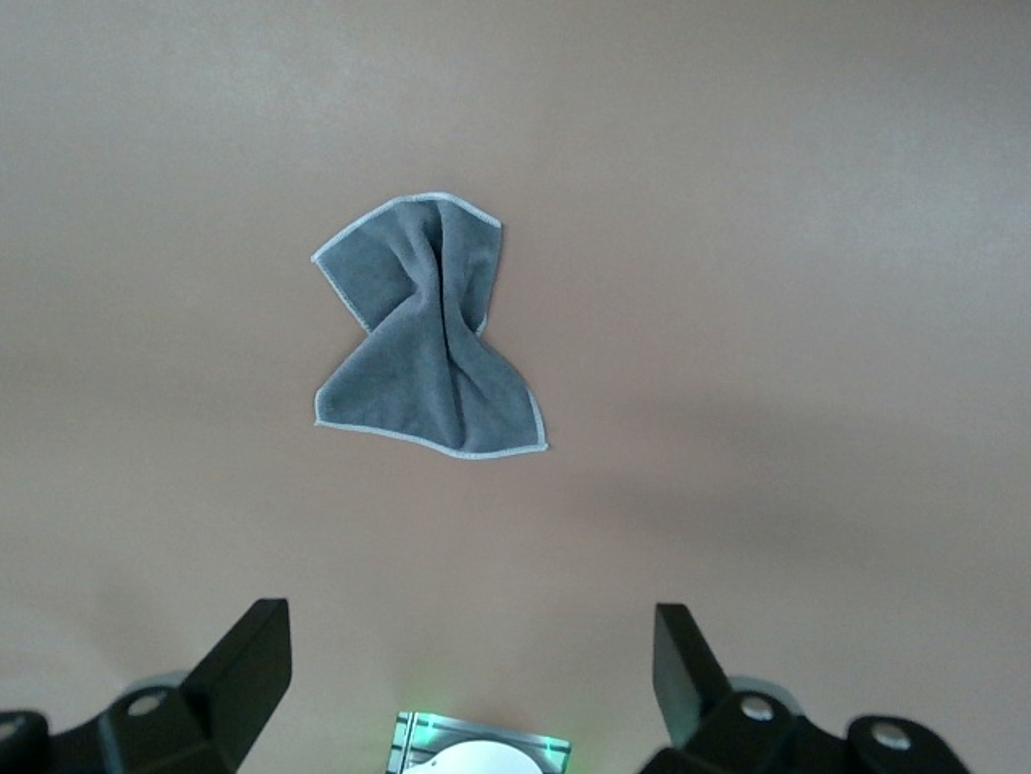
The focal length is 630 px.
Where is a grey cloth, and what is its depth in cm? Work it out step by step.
Position in the image: (413, 266)
Edge pixels: (397, 199), (433, 446)
Span in pixels = √((433 − 397)² + (446 − 199)²) = 250 px
Physical span ≈ 22.7 cm
Depth = focal length × physical span / span in pixels = 630 × 22.7 / 250 = 57.2 cm
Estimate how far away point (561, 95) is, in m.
0.512
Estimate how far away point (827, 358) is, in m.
0.566
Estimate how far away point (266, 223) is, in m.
0.544
